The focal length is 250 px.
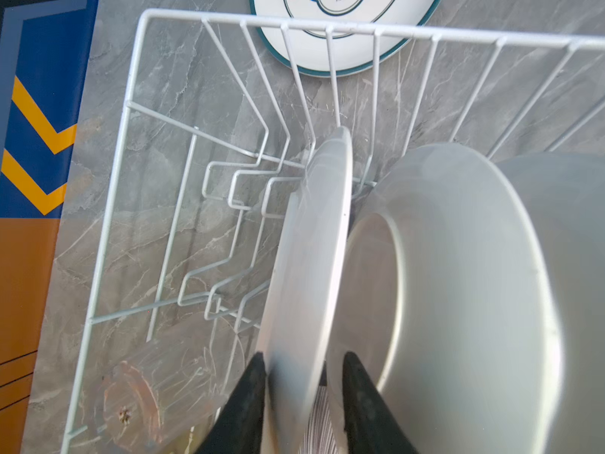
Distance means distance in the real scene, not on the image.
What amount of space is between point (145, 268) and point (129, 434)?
18.1 cm

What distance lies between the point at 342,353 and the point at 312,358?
0.08m

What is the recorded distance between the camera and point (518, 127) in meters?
0.20

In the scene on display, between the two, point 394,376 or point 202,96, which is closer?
point 394,376

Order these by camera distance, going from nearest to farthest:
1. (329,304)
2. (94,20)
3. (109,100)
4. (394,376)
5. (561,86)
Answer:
(329,304), (394,376), (561,86), (109,100), (94,20)

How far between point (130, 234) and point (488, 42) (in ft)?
1.23

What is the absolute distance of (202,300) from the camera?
0.29 m

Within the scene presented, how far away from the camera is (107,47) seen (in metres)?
0.33

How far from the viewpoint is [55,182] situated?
0.37m

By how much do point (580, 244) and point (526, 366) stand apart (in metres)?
0.05

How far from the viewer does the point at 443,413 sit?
80 millimetres

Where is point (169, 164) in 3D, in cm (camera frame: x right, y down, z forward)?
(-15.7, -6.9, 30.2)

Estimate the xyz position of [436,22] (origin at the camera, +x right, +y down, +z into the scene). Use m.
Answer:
(0.115, -0.163, 0.214)

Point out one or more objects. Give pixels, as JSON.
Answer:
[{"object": "slot wires", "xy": [225, 184]}, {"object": "plain-backed plate", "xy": [304, 255]}, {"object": "dish rack", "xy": [129, 103]}]

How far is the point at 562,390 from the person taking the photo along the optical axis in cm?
8.2

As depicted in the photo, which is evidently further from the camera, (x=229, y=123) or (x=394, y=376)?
(x=229, y=123)

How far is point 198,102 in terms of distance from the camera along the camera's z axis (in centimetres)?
28.7

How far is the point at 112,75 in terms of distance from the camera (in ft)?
1.08
